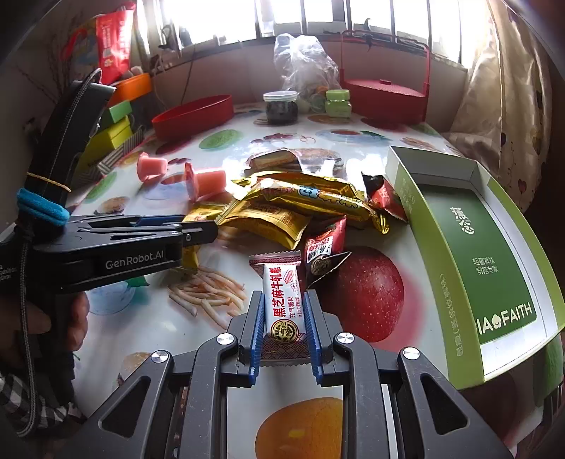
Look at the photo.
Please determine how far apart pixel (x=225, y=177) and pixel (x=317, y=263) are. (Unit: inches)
6.1 in
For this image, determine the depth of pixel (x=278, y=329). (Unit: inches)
4.0 in
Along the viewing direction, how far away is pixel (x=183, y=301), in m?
0.149 m
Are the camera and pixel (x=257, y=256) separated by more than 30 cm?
no
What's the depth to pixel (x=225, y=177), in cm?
23.2 cm
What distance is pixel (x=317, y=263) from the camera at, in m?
0.135 m
